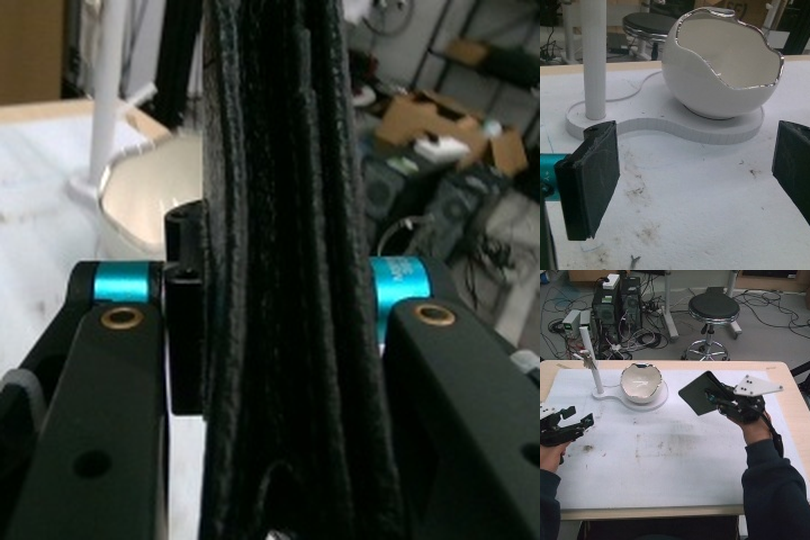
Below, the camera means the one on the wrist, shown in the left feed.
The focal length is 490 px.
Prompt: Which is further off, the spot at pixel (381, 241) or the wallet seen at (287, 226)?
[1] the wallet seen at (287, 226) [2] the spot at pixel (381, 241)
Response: 2

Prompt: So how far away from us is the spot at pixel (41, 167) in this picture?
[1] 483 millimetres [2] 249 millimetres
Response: 1

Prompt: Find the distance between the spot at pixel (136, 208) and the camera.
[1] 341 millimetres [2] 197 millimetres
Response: 1

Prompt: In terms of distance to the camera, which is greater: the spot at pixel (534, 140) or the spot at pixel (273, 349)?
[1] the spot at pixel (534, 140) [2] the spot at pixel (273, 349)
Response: 1

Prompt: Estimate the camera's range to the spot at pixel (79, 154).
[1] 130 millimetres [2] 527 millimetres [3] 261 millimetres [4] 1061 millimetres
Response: 2

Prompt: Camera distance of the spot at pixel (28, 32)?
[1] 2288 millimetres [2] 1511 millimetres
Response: 2

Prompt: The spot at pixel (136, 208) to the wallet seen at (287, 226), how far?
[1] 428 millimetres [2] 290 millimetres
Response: 2

